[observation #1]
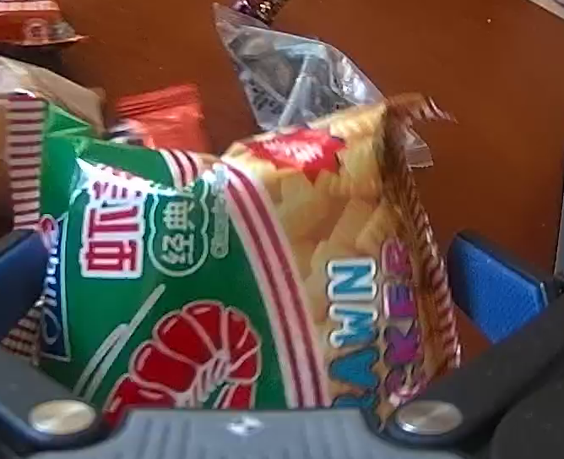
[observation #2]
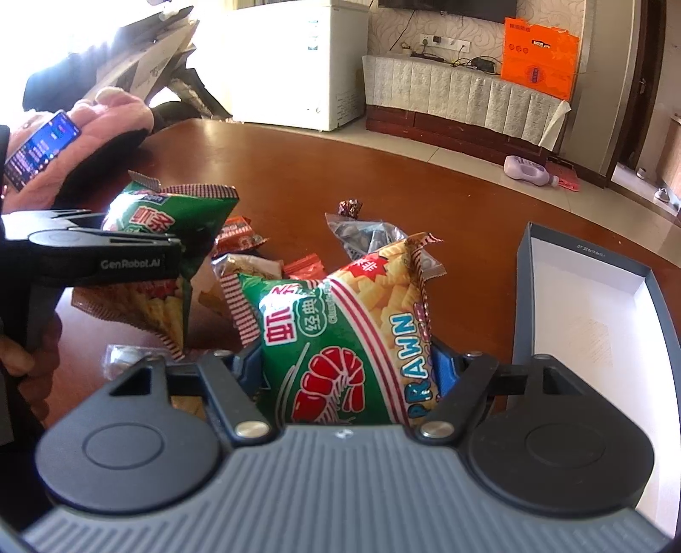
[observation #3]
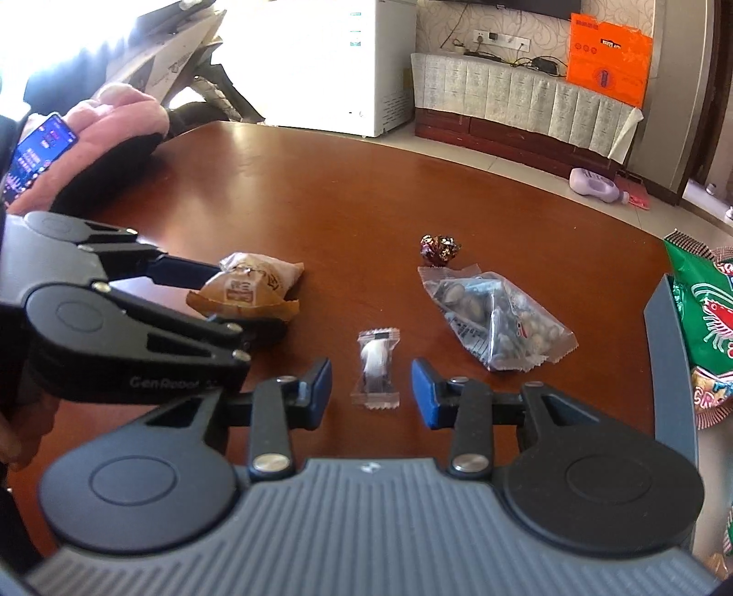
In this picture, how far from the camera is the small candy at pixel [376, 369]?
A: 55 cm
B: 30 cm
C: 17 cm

C

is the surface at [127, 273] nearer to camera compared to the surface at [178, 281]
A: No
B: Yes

B

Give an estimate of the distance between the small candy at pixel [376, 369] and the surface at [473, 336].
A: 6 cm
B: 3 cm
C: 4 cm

A

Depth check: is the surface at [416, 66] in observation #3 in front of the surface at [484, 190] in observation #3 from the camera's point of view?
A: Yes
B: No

B

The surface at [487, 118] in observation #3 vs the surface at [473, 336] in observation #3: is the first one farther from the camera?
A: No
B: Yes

B

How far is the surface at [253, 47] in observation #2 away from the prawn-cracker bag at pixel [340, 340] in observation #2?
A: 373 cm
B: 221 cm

B

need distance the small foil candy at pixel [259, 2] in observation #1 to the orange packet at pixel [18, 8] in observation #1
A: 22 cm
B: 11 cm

B

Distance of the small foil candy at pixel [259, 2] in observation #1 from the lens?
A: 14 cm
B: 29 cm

B

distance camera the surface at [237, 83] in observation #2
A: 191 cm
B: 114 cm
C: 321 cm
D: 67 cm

A

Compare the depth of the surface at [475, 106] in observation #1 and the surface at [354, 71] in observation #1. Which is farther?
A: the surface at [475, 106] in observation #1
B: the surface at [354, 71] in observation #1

A

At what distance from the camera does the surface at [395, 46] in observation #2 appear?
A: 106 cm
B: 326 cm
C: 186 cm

C

